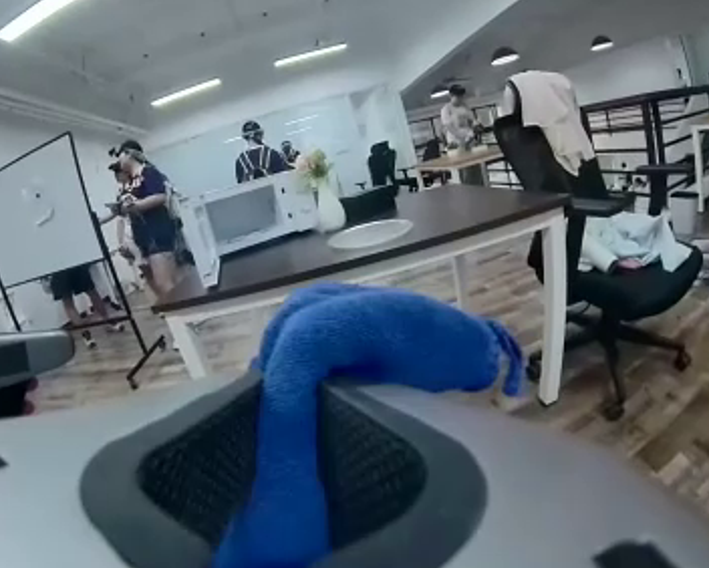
- Is it the cloth seen at column 293, row 430 or the spot at pixel column 343, row 266 that's closer to the camera?
- the cloth seen at column 293, row 430
- Could you tell me how far apart the cloth seen at column 293, row 430 and the spot at pixel column 103, row 63 really are? No need to be exact.
- 234 inches
- Say which is nearer to the lens: the spot at pixel column 252, row 230 or the spot at pixel column 103, row 63.
- the spot at pixel column 252, row 230
- The spot at pixel column 25, row 190 is it farther from camera than the spot at pixel column 204, row 93? Reply YES or NO.
- NO
- what is distance of the spot at pixel column 202, row 448 to the camera
No need to be exact.
- 3 inches
- The spot at pixel column 343, row 266 from the spot at pixel column 252, row 230, distance? No need to be exact.
- 23 inches
- Taking depth into account, what's the distance between the spot at pixel column 25, row 190 and the spot at pixel column 202, row 448? No need to be exact.
- 105 inches
- Give me the depth of the spot at pixel column 375, row 347. No need to be exact.
- 4 inches
